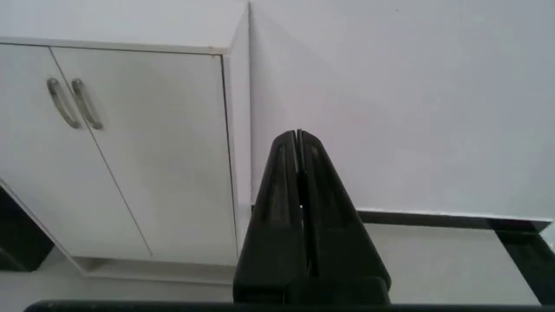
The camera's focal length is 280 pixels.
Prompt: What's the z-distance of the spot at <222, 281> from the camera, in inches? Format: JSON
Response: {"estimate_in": 39.0}

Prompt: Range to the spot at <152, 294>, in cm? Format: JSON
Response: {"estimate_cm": 95.0}

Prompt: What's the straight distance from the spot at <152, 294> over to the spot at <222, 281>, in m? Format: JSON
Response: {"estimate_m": 0.234}

